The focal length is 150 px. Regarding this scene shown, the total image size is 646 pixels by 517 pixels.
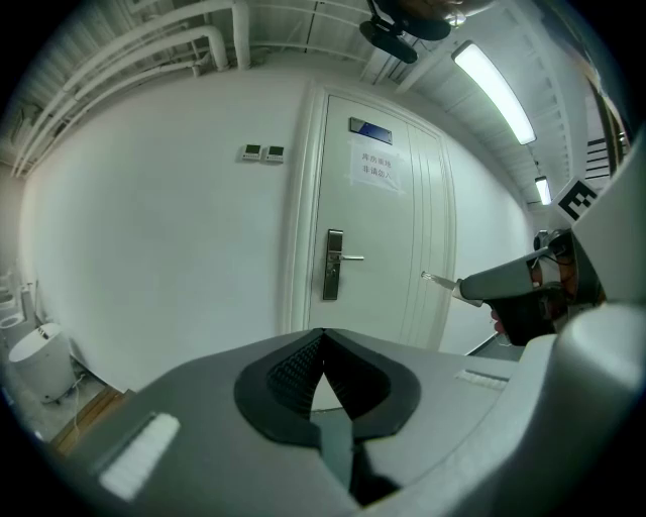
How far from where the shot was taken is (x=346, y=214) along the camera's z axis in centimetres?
70.3

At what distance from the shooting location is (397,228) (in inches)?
30.25

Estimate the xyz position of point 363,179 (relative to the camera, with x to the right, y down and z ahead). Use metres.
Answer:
(0.207, -0.393, 0.716)

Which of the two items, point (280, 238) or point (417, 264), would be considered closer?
point (280, 238)

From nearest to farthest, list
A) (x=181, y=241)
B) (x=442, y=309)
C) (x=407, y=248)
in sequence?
(x=181, y=241), (x=407, y=248), (x=442, y=309)

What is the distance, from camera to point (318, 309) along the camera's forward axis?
692mm

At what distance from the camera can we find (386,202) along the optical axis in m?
0.748

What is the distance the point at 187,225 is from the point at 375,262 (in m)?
0.904

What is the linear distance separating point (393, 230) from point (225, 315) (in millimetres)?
917

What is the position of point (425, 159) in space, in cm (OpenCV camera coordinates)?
(68.9, -65.6, 81.2)

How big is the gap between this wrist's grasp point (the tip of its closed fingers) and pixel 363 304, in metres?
0.690

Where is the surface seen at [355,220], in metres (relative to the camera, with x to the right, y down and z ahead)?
(0.157, -0.172, 0.714)

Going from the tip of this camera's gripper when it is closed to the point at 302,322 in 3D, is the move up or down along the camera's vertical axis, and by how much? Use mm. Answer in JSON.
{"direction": "down", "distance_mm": 253}

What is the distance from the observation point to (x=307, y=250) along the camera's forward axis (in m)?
0.658

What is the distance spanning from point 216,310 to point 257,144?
77.9 cm

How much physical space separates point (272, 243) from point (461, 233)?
1269 mm

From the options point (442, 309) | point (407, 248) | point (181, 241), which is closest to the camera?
point (181, 241)

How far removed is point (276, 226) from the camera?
628mm

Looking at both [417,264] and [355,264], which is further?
[417,264]

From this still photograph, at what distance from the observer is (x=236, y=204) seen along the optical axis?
0.585 m

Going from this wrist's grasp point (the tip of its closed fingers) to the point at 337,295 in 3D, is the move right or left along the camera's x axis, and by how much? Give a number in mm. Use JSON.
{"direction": "right", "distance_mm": 60}

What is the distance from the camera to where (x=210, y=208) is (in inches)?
21.97

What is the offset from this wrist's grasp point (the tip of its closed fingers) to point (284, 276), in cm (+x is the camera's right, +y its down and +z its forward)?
(-17.6, 3.3, 53.3)

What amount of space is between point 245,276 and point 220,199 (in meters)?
0.353

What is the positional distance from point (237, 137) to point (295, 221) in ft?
1.682

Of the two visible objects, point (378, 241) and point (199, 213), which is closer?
point (199, 213)

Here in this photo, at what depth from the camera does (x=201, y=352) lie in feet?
1.829
